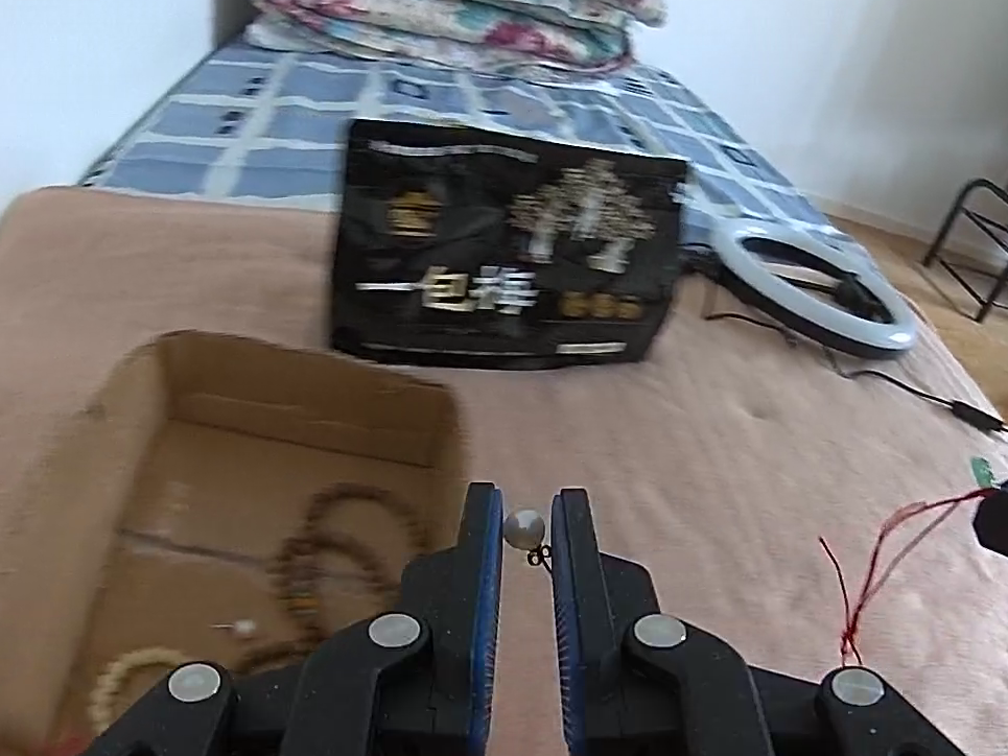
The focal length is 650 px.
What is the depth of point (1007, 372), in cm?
143.7
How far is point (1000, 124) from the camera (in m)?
1.787
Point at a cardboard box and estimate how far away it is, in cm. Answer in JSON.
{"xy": [166, 501], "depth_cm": 27.8}
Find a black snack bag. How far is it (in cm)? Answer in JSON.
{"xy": [479, 246], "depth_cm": 39.6}
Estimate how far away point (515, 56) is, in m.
1.063
